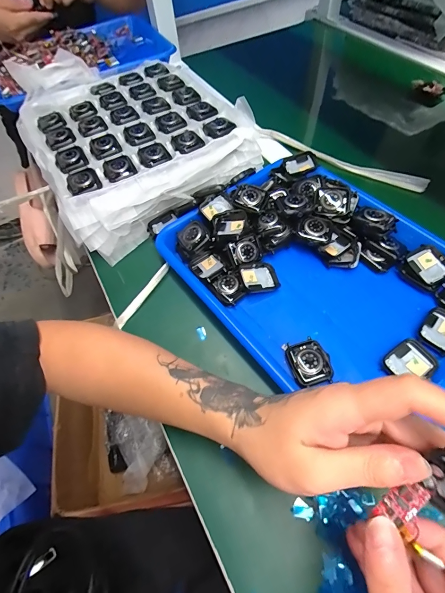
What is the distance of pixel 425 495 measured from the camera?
17.3 centimetres

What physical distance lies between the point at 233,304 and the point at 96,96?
17.11 inches

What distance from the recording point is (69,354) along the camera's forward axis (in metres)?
0.295

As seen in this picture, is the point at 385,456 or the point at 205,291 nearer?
the point at 385,456

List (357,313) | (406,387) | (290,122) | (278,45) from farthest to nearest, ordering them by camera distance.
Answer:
(290,122)
(278,45)
(357,313)
(406,387)

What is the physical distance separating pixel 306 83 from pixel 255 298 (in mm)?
821

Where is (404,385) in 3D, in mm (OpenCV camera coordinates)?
(89, 43, 156)

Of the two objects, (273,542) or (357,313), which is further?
(357,313)

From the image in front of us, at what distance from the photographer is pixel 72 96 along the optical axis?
52.1cm

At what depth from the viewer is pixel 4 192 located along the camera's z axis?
4.373 ft

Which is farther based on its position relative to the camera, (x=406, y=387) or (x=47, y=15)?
(x=47, y=15)

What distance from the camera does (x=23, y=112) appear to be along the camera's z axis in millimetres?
520

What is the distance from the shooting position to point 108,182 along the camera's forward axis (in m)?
0.394

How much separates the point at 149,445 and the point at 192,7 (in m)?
1.434

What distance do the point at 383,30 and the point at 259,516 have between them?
93.2 centimetres

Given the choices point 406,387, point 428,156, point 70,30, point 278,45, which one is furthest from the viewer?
point 428,156

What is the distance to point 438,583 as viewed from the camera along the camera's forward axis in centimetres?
18.4

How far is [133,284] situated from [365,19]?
2.726 ft

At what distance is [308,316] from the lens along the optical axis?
348 millimetres

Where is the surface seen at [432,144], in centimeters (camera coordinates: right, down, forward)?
(147.1, -106.4, 217.4)

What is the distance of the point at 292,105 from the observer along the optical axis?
0.920 m

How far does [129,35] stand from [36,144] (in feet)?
1.392

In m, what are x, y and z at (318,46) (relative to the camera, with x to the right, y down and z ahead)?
(0.253, -0.658, 0.817)
